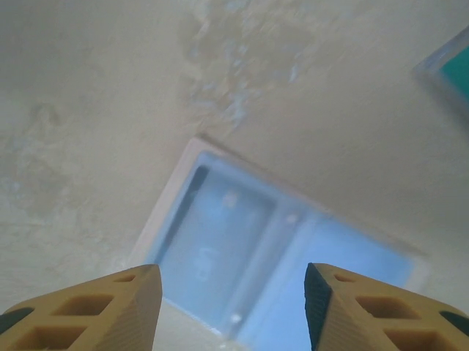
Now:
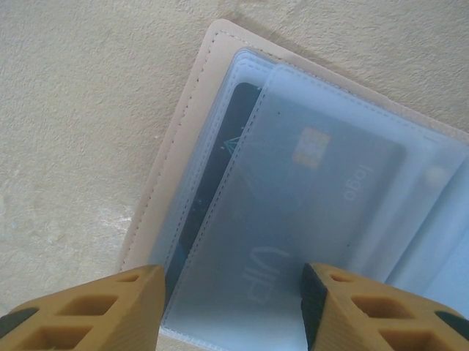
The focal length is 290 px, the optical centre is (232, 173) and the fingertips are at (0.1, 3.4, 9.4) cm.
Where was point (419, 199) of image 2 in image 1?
[286, 230]
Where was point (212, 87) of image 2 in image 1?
[188, 167]
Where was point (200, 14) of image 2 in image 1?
[187, 132]
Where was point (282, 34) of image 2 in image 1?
[224, 144]
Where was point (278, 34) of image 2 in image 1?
[222, 144]
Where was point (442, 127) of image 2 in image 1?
[298, 194]
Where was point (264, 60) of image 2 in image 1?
[212, 156]
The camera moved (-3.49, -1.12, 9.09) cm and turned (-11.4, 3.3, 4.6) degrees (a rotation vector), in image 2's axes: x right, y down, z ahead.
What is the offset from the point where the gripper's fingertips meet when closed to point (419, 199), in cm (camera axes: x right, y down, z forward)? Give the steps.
Match in image 1: (286, 230)
Lens distortion: small
Without the rotation = (286, 230) rotated by (11.4, -3.3, -4.6) degrees = (270, 168)
Disparity in x = 270 - 419 = -149 px
Pixels from centre = 270 - 232 = 38 px
Depth = (focal length * move right - pixels from centre * move ahead) / disparity = (290 * (-3.49) - 38 * 9.09) / (-149) = (-1012.1 - 345.42) / (-149) = -1357.52 / (-149) = 9.1 cm
Right of the camera = (x - centre x) * depth / focal length = (419 - 232) * 9.1 / 290 = 5.9 cm
Down from the camera = (y - centre y) * depth / focal length = (199 - 173) * 9.1 / 290 = 0.8 cm
Offset = (right, down, depth) - fingertips = (5.9, 0.8, 9.1) - (0.1, 3.4, 9.4) = (5.8, -2.6, -0.3) cm
If I closed now, would that point be between the fingertips? no
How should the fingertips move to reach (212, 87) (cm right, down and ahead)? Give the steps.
Match in image 1: (188, 167)
Lens distortion: small
Without the rotation = (188, 167) rotated by (11.4, -3.3, -4.6) degrees = (167, 112)
Disparity in x = 167 - 212 = -45 px
Pixels from centre = 167 - 232 = -65 px
Depth = (focal length * move right - pixels from centre * move ahead) / disparity = (290 * (-3.49) - (-65) * 9.09) / (-45) = (-1012.1 - (-590.85)) / (-45) = -421.25 / (-45) = 9.4 cm
Right of the camera = (x - centre x) * depth / focal length = (212 - 232) * 9.4 / 290 = -0.6 cm
Down from the camera = (y - centre y) * depth / focal length = (87 - 173) * 9.4 / 290 = -2.8 cm
Offset = (right, down, depth) - fingertips = (-0.6, -2.8, 9.4) - (0.1, 3.4, 9.4) = (-0.7, -6.2, 0.0) cm
If I closed now, would that point be between the fingertips? no
